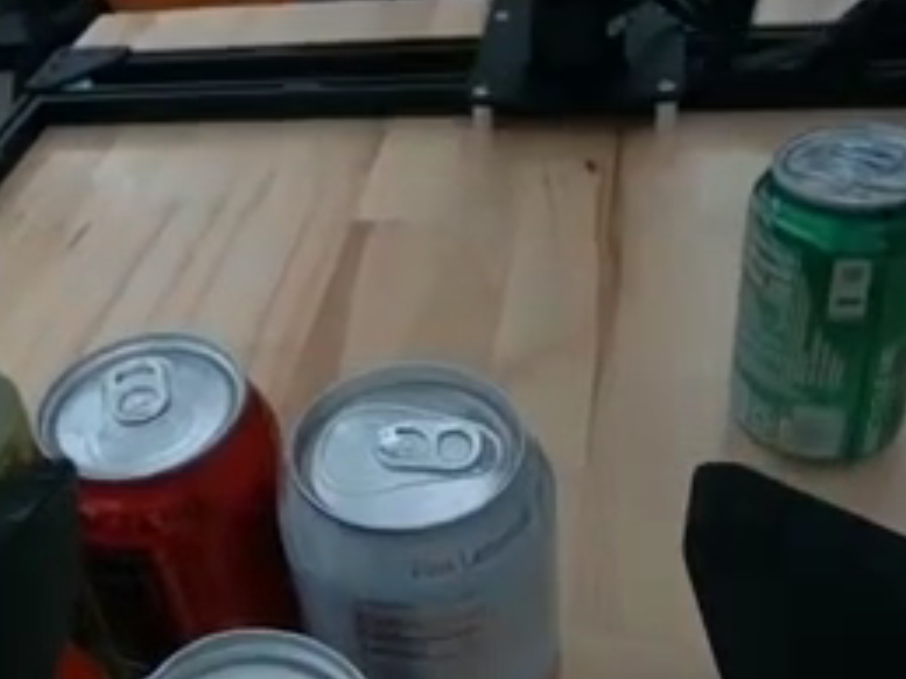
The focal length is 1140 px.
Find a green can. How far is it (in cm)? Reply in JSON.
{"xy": [848, 201], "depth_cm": 37.1}
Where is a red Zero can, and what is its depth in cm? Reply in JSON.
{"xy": [155, 414], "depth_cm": 28.5}
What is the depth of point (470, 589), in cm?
25.4
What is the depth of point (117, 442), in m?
0.28
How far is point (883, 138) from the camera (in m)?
0.39
